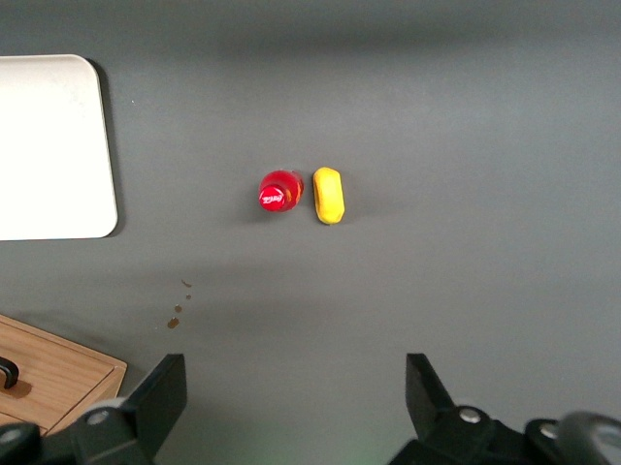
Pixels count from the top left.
**what's the side-to-side gap from the fingers to the bottle**
left: 27 mm

**Robot self-check: advance 590 mm in gripper direction; still short of the bottle?**
no

**Along the tool's up/down axis, how far is the bottle from the gripper's pointing line?**
up: 69 mm

